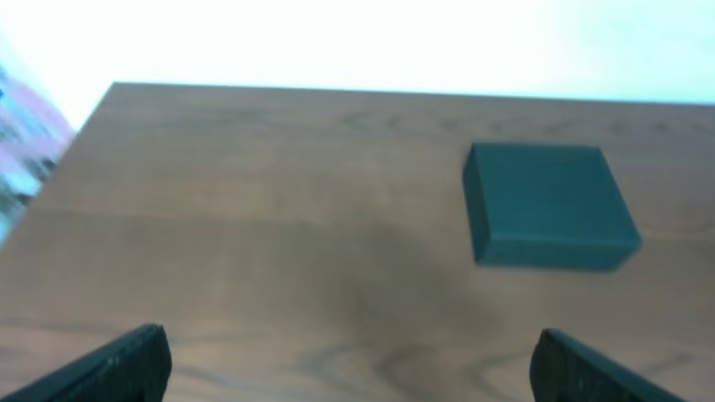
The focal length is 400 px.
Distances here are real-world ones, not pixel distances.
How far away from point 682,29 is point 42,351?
115.4 centimetres

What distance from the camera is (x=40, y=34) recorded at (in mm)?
802

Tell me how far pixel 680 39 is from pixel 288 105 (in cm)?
75.4

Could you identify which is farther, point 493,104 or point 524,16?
point 493,104

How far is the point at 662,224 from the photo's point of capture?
64.1 cm

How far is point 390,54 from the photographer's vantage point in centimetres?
80.0

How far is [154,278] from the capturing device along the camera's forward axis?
0.569m

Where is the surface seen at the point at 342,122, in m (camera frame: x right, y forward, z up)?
(-0.029, 0.781, 0.154)

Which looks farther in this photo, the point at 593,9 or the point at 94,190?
the point at 593,9

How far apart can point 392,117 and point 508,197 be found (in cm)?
31.5

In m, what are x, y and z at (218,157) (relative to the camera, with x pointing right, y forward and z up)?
(-0.254, 0.718, 0.079)

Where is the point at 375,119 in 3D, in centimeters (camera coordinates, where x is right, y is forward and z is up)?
(3.6, 78.7, 16.0)

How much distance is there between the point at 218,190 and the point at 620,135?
2.480ft

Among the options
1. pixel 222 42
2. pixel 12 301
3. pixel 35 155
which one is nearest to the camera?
pixel 12 301

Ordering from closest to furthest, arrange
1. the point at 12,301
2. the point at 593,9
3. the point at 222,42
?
the point at 12,301 → the point at 593,9 → the point at 222,42

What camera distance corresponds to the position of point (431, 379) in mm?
492

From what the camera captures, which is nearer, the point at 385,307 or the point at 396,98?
the point at 385,307

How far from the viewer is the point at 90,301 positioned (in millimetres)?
544

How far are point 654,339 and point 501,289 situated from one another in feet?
0.665

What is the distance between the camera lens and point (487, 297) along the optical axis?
0.560 m

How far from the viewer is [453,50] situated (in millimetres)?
787

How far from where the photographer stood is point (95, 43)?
0.810m

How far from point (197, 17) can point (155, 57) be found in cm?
14.7
